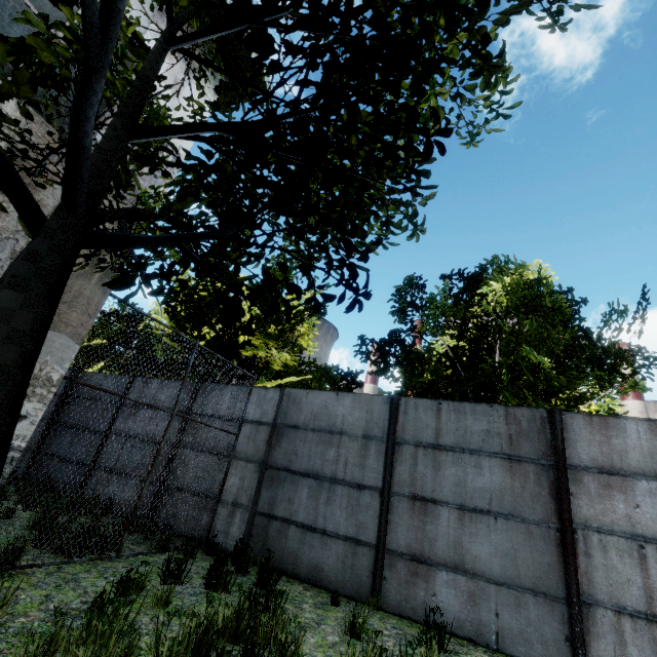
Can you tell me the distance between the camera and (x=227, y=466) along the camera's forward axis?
7930mm

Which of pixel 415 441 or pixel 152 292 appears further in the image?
pixel 415 441

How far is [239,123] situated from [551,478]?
678cm

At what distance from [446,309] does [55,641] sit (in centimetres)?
1054

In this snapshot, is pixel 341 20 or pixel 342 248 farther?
pixel 342 248

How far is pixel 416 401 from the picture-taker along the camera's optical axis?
6906 millimetres

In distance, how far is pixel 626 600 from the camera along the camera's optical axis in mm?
4684

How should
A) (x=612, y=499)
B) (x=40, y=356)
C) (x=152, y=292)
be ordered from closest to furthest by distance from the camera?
(x=152, y=292) → (x=40, y=356) → (x=612, y=499)

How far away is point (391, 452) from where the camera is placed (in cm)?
663

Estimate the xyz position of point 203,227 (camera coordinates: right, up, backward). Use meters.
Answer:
(-1.24, 1.00, -3.26)

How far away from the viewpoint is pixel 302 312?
1141 centimetres

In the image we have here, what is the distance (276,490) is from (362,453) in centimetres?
212

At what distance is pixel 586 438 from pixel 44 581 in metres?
8.29

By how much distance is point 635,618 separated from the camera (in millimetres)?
4574

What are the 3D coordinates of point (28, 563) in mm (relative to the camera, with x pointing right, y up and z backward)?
(-4174, -3261, -4566)

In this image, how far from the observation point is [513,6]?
2379mm

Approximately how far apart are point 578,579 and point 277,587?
4735mm

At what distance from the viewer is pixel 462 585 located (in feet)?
17.7

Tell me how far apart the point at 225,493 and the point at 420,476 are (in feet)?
14.9

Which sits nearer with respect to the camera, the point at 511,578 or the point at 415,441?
the point at 511,578

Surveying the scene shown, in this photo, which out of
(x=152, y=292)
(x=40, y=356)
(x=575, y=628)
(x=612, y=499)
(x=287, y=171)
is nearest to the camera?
(x=287, y=171)

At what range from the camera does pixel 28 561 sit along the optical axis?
4.63 meters

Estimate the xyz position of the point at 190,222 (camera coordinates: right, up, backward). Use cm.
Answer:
(-144, 111, -342)
